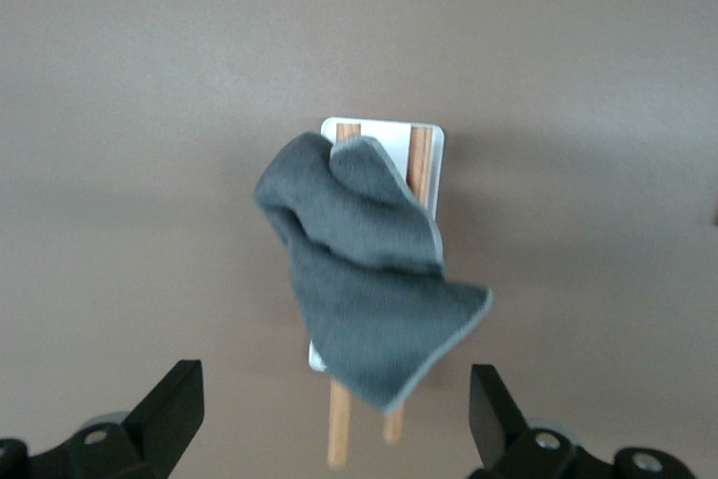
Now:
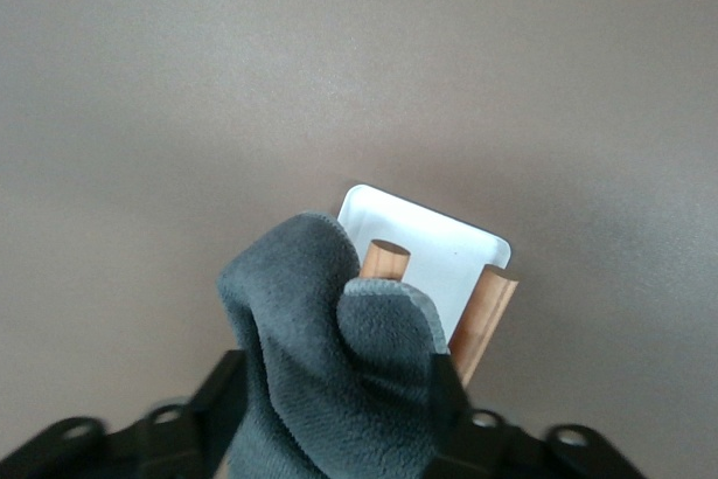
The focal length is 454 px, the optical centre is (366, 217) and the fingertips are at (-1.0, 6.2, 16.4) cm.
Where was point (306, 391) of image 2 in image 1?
[325, 211]
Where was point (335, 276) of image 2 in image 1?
[323, 153]
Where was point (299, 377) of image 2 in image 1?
[319, 206]
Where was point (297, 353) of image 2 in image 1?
[314, 194]
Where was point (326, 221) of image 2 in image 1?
[311, 132]
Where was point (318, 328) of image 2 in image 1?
[321, 176]
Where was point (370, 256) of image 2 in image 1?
[340, 134]
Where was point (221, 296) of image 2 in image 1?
[258, 204]
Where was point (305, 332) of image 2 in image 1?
[315, 181]
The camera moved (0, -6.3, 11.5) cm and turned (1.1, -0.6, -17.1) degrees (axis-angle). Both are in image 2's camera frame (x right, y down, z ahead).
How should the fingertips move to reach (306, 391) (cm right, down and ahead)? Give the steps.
In image 1: (325, 211)
Lens distortion: small
With the camera's turn undone = (325, 211) rotated by (-1.1, 0.6, 17.1) degrees = (332, 209)
Shift in y = 209 - 391 = -182 px
Pixels from centre = 209 - 217 = -8 px
Depth = (focal length · move down - pixels from centre · move ahead) / shift = (454 · (-6.3) - (-8) · 11.5) / (-182) = (-2860.2 - (-92)) / (-182) = -2768.2 / (-182) = 15.2 cm
Right of the camera = (x - centre x) · depth / focal length = (306 - 366) · 15.2 / 454 = -2.0 cm
Down from the camera = (y - centre y) · depth / focal length = (391 - 217) · 15.2 / 454 = 5.8 cm
Offset = (right, down, depth) - fingertips = (-2.0, 5.8, 15.2) - (-1.0, 6.2, 16.4) = (-1.0, -0.4, -1.2) cm
Between the fingers? yes
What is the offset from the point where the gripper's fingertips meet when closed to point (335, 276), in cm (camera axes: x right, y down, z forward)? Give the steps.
In image 1: (323, 153)
Lens distortion: small
With the camera's turn undone = (323, 153) rotated by (-1.1, 0.6, 17.1) degrees = (347, 153)
Shift in y = 153 - 276 = -123 px
Pixels from centre = 153 - 217 = -64 px
Depth = (focal length · move down - pixels from centre · move ahead) / shift = (454 · (-6.3) - (-64) · 11.5) / (-123) = (-2860.2 - (-736)) / (-123) = -2124.2 / (-123) = 17.3 cm
Right of the camera = (x - centre x) · depth / focal length = (335 - 366) · 17.3 / 454 = -1.2 cm
Down from the camera = (y - centre y) · depth / focal length = (276 - 217) · 17.3 / 454 = 2.2 cm
Offset = (right, down, depth) - fingertips = (-1.2, 2.2, 17.3) - (-1.0, 6.2, 16.4) = (-0.2, -4.0, 0.9) cm
Between the fingers? no
